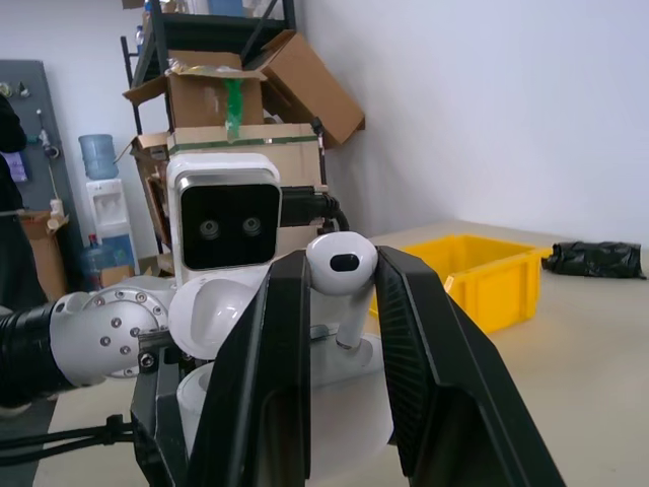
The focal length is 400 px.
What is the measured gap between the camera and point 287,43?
43.03 inches

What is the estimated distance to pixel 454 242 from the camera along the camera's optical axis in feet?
1.71

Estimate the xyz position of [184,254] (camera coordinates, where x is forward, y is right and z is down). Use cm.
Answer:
(16.1, -5.4, 0.5)

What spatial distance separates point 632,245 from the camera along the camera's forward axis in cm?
54.8

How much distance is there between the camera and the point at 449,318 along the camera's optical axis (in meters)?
0.07

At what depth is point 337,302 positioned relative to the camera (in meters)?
0.10

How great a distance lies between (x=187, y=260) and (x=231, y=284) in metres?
0.02

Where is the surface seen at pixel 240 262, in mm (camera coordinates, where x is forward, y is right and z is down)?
(170, -33, 9)

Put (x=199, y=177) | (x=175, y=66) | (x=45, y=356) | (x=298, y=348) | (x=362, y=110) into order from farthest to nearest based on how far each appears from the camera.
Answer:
(x=362, y=110)
(x=175, y=66)
(x=45, y=356)
(x=199, y=177)
(x=298, y=348)

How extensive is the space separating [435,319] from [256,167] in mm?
118

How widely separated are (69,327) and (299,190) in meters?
0.15

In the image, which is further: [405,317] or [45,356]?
[45,356]

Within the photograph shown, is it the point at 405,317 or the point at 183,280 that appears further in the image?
the point at 183,280

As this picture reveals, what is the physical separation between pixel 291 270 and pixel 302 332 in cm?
2.1

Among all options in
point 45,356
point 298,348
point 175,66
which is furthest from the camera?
point 175,66

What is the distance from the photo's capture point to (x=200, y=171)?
158 mm

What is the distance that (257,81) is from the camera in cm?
108.8

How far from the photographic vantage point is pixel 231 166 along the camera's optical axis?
0.537 ft

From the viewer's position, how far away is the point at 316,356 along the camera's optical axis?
101 mm

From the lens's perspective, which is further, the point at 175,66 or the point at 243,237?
the point at 175,66

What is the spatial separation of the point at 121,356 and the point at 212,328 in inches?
4.11

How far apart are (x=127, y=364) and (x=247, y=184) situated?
0.470 ft

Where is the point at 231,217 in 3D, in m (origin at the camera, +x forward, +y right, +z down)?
(0.162, -0.035, -0.010)
